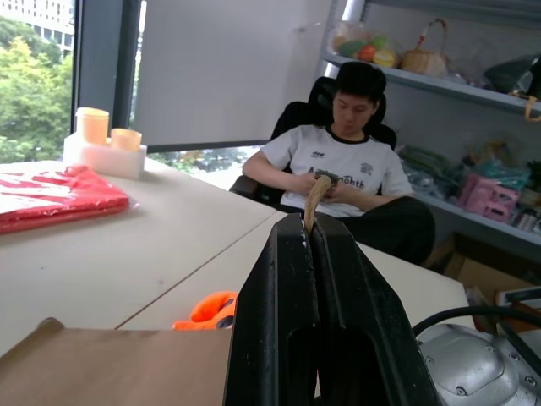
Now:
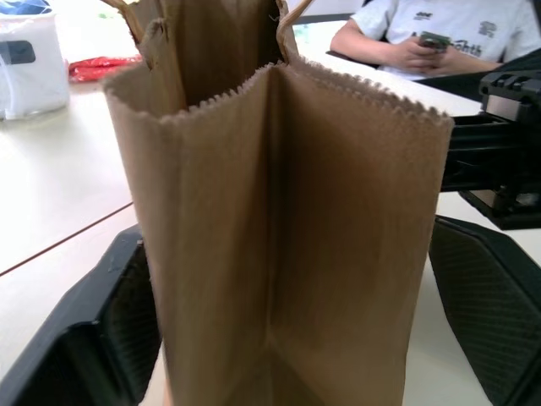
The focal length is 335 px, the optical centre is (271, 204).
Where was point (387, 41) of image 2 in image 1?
[291, 171]
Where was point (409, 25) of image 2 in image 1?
[307, 161]
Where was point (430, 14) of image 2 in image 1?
[323, 154]
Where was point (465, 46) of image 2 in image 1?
[351, 180]
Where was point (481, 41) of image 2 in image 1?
[363, 177]
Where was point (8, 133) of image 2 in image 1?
out of view
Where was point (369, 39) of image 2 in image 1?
[276, 169]
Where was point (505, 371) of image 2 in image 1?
on the gripper
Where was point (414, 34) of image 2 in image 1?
[312, 169]
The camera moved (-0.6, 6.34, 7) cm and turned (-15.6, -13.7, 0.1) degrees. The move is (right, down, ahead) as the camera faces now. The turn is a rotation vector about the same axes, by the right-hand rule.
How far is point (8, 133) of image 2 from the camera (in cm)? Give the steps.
Match in image 1: out of view, so can't triangulate
Depth ≈ 29.9 cm
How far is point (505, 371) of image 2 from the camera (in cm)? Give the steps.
Match in image 1: it moves with the camera, so can't triangulate
Depth ≈ 6.3 cm
